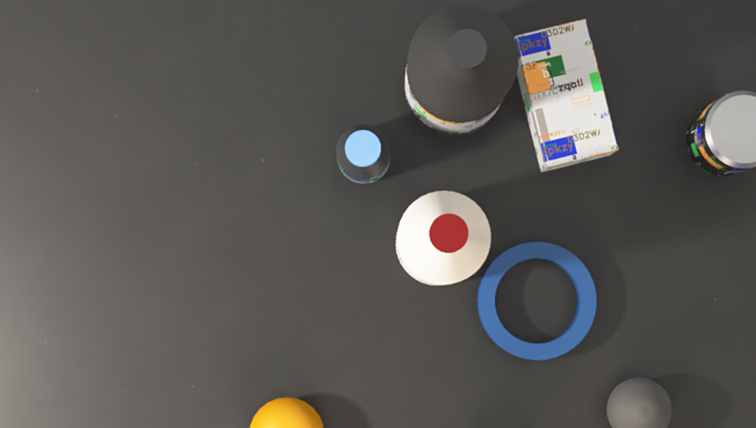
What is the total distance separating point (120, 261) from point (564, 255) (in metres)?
0.398

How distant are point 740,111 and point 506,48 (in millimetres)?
245

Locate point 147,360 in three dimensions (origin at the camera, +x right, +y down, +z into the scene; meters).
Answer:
(-0.207, 0.132, 1.939)

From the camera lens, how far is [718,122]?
1825mm

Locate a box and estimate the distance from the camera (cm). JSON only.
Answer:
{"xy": [563, 95], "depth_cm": 187.0}

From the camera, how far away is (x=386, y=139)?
1849 mm

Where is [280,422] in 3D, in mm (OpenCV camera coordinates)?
(-85, 181, 1878)

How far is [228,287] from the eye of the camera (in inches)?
76.45

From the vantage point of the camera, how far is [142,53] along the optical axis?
6.398 feet

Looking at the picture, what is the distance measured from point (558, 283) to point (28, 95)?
50.6 centimetres

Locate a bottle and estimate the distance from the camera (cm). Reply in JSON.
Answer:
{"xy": [443, 238], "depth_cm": 164.2}

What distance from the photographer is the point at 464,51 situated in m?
1.638

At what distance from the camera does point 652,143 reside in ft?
6.387

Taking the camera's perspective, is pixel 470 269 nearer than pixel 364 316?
Yes

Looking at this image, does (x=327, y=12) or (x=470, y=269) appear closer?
(x=470, y=269)

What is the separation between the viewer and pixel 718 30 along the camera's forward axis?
195.1 cm

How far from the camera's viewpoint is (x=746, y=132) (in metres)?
1.825

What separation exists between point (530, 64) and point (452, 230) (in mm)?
280
